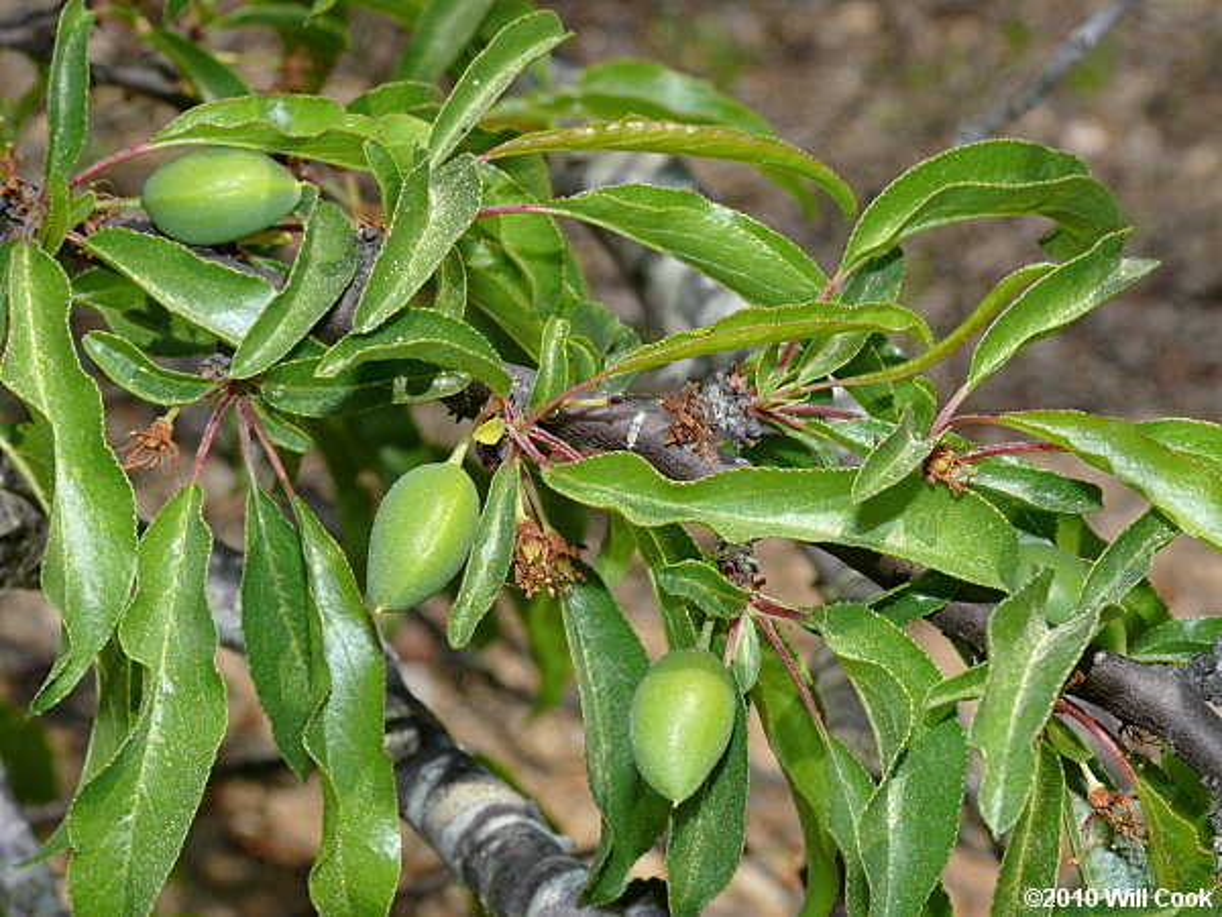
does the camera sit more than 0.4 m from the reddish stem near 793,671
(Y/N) N
